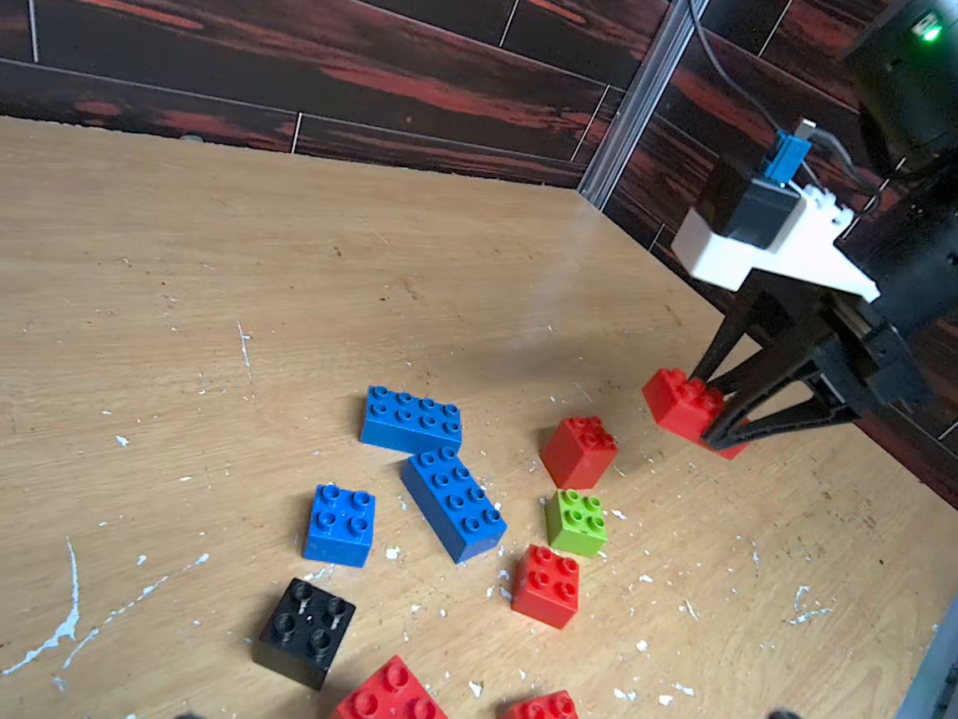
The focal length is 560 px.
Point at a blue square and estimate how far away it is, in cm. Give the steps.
Location: (344, 510)
Edge pixels: (310, 519), (372, 531)
Size in the image = √((372 - 310)² + (531 - 519)²) = 63 px
Physical size ≈ 3.1 cm
Depth = focal length × physical size / size in the image = 560 × 3.1 / 63 = 27.6 cm
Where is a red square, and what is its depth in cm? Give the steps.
Location: (550, 573)
Edge pixels: (535, 618), (562, 555)
Size in the image = √((562 - 535)² + (618 - 555)²) = 69 px
Physical size ≈ 3.6 cm
Depth = focal length × physical size / size in the image = 560 × 3.6 / 69 = 29.2 cm
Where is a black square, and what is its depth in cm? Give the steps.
Location: (311, 618)
Edge pixels: (270, 617), (338, 648)
Size in the image = √((338 - 270)² + (648 - 617)²) = 75 px
Physical size ≈ 3.1 cm
Depth = focal length × physical size / size in the image = 560 × 3.1 / 75 = 23.1 cm
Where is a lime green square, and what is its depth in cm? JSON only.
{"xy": [578, 531], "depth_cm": 34.2}
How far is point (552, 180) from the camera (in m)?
0.890
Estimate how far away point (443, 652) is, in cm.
27.7
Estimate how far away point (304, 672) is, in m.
0.236
